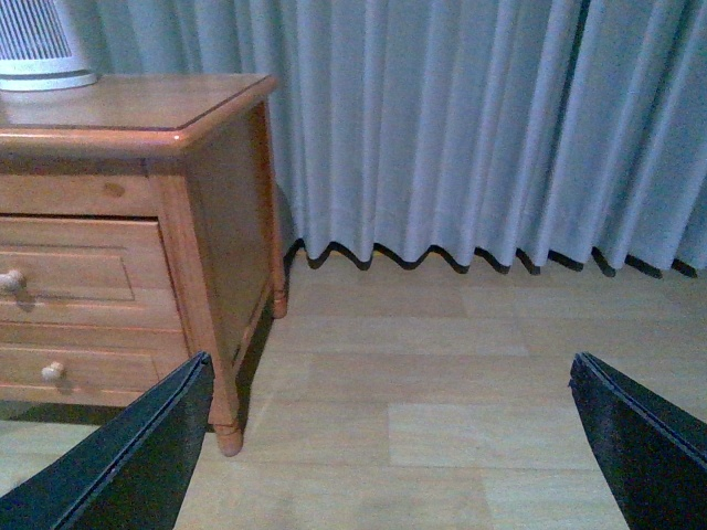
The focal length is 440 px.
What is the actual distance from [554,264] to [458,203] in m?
0.336

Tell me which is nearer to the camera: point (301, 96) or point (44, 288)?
point (44, 288)

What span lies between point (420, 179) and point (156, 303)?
0.682m

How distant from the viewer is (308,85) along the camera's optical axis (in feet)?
2.994

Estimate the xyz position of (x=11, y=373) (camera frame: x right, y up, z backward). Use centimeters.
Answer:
(-46.8, -14.2, -59.5)

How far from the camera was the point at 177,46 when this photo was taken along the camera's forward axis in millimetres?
917

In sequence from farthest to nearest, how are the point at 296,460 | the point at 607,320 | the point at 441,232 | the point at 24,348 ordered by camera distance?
1. the point at 441,232
2. the point at 607,320
3. the point at 296,460
4. the point at 24,348

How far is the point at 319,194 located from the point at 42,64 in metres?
0.590

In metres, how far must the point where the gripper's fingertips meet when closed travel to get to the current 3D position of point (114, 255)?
0.479

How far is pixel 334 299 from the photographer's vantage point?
104.9cm

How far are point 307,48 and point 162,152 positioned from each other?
1.875ft

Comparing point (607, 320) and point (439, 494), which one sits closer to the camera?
point (439, 494)

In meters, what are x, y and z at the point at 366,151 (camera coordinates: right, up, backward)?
(0.028, 0.267, -0.990)

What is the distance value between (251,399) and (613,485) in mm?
769

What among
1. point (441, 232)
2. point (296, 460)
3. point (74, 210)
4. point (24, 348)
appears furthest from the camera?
point (441, 232)

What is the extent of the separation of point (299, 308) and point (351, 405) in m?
0.308

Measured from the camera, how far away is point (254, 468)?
2.214ft

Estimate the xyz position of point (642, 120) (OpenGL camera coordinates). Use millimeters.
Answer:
(627, 325, -946)

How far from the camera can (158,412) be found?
0.077 m

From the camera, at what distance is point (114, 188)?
1.478 feet

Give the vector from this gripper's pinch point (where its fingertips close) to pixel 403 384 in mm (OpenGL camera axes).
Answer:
(85, -192, -721)

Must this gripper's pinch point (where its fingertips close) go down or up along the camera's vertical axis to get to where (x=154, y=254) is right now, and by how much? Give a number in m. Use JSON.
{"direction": "up", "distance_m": 0.040}

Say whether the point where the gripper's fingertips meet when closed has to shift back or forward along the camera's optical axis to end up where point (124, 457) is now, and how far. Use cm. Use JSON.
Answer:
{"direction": "back", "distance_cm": 3.3}

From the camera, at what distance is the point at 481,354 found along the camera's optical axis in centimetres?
89.0

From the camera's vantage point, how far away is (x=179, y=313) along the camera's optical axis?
530 mm

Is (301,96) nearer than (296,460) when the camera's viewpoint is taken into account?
No

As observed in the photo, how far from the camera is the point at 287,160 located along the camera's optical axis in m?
1.035
